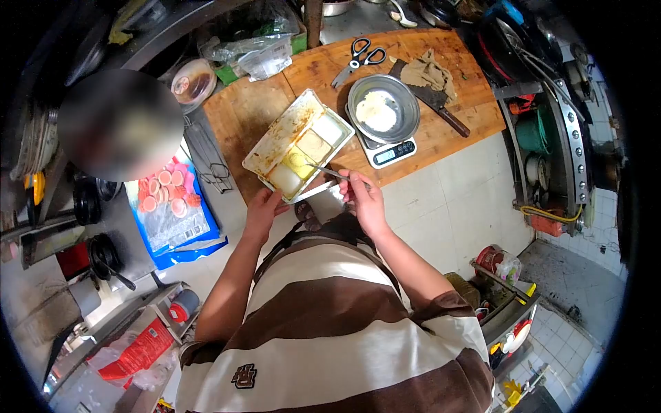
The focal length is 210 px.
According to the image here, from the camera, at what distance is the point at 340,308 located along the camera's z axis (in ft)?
0.86

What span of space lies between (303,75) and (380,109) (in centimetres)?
20.8

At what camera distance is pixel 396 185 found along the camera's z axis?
1241mm

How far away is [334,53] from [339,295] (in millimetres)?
561

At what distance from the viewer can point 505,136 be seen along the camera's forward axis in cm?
108.7

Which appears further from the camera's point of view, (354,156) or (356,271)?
(354,156)

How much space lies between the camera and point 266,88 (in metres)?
0.45

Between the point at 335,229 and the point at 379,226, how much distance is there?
0.46 m

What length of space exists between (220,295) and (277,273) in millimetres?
117

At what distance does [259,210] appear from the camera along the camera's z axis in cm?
41.1

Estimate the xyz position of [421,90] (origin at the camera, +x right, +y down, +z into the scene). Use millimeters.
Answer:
(297, -340, 436)

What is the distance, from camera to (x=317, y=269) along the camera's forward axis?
1.049 ft

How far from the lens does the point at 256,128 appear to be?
0.47 meters

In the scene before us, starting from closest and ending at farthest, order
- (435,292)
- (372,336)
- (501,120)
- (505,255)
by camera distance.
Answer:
(372,336) < (435,292) < (501,120) < (505,255)

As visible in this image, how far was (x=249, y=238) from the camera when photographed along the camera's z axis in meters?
0.40

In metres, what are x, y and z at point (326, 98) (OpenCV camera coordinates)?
(0.037, -0.284, 0.452)

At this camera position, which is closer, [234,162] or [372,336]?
[372,336]

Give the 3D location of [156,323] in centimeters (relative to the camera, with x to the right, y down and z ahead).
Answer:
(-99.2, 68.2, 94.9)

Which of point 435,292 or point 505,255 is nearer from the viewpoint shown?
point 435,292

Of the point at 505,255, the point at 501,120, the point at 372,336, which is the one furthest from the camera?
the point at 505,255

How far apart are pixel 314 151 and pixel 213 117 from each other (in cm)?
28.0

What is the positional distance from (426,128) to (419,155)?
8.3cm

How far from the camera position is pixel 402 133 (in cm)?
41.1
